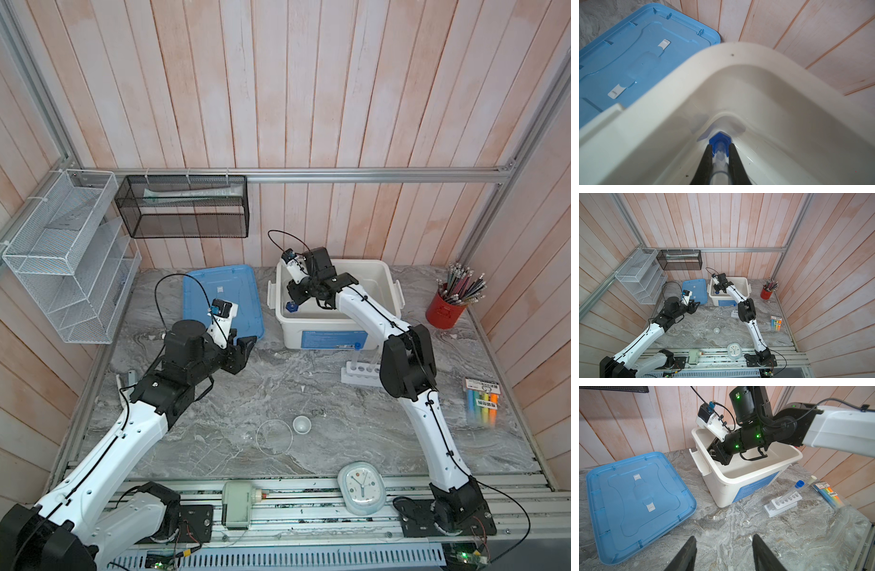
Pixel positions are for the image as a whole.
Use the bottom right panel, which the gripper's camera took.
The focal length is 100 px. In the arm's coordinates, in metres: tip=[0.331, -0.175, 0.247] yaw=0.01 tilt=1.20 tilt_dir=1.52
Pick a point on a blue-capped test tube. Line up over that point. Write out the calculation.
Blue-capped test tube: pixel (799, 483)
Going straight down, the gripper lands at: (709, 567)
Offset right in the picture ≈ 0.217 m
Offset up in the picture ≈ 0.152 m
Picture right, in the arm's axes = (cos(yaw), sin(yaw)) = (cos(0.01), sin(0.01)) = (1.000, 0.010)
Picture up, in the arm's axes = (-sin(yaw), cos(yaw)) = (-0.010, 1.000)
Move = offset right × picture right + offset up × picture up = 0.217 × (1.000, 0.010) + 0.152 × (-0.010, 1.000) = (0.215, 0.154) m
Goal = tip + move = (0.331, -0.175) + (0.215, 0.154) = (0.546, -0.021) m
Length of the move = √(0.215² + 0.154²) = 0.264 m
Lined up before moving (within 0.02 m)? 0.264 ≥ 0.02, so no
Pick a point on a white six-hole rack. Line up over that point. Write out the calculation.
White six-hole rack: pixel (782, 502)
Going straight down, the gripper lands at: (709, 567)
Offset right in the picture ≈ 0.245 m
Offset up in the picture ≈ 0.167 m
Picture right, in the arm's axes = (cos(yaw), sin(yaw)) = (cos(0.01), sin(0.01)) = (1.000, 0.010)
Picture up, in the arm's axes = (-sin(yaw), cos(yaw)) = (-0.010, 1.000)
Move = offset right × picture right + offset up × picture up = 0.245 × (1.000, 0.010) + 0.167 × (-0.010, 1.000) = (0.243, 0.169) m
Goal = tip + move = (0.331, -0.175) + (0.243, 0.169) = (0.574, -0.006) m
Length of the move = √(0.243² + 0.169²) = 0.296 m
Lined up before moving (within 0.02 m)? 0.296 ≥ 0.02, so no
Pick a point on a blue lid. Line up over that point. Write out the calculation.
Blue lid: pixel (635, 498)
Going straight down, the gripper lands at: (709, 567)
Offset right in the picture ≈ -0.253 m
Offset up in the picture ≈ 0.164 m
Picture right, in the arm's axes = (cos(yaw), sin(yaw)) = (cos(0.01), sin(0.01)) = (1.000, 0.010)
Picture up, in the arm's axes = (-sin(yaw), cos(yaw)) = (-0.010, 1.000)
Move = offset right × picture right + offset up × picture up = -0.253 × (1.000, 0.010) + 0.164 × (-0.010, 1.000) = (-0.255, 0.161) m
Goal = tip + move = (0.331, -0.175) + (-0.255, 0.161) = (0.076, -0.014) m
Length of the move = √((-0.255)² + 0.161²) = 0.302 m
Lined up before moving (within 0.02 m)? 0.302 ≥ 0.02, so no
